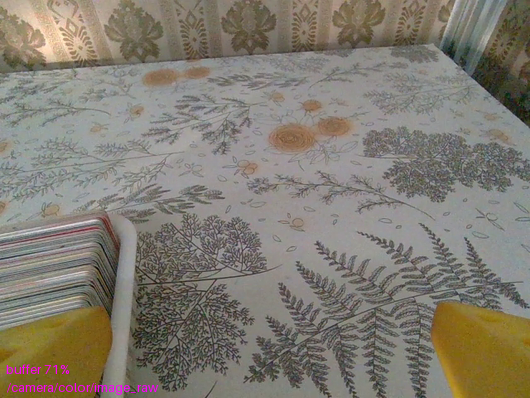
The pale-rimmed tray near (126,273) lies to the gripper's left.
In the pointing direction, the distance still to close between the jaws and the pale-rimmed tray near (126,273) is 49 millimetres.
